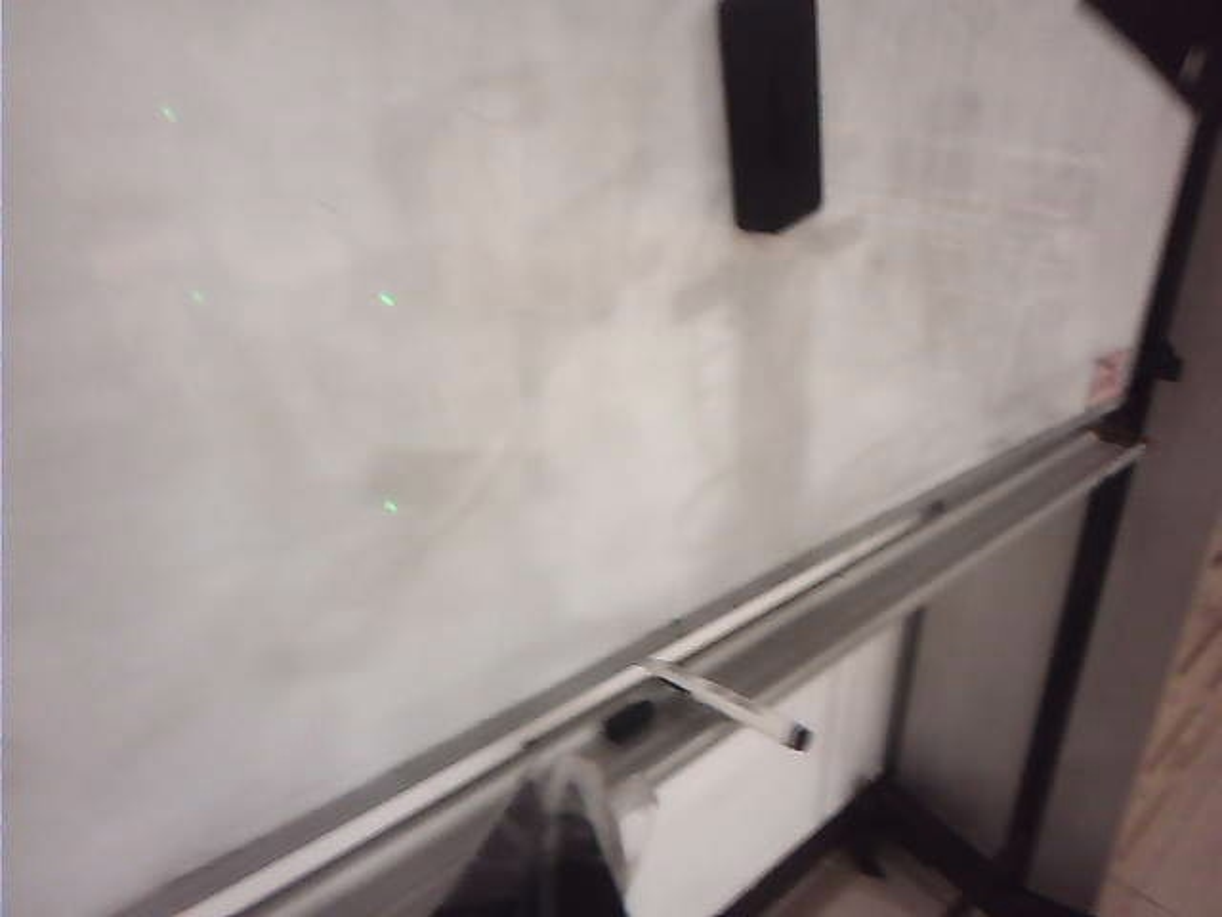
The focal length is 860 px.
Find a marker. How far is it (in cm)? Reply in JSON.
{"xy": [715, 696], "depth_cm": 55.4}
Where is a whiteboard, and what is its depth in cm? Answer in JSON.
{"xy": [413, 383], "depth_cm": 39.2}
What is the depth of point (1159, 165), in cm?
96.6
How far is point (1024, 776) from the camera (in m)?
1.582
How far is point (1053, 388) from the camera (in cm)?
98.0
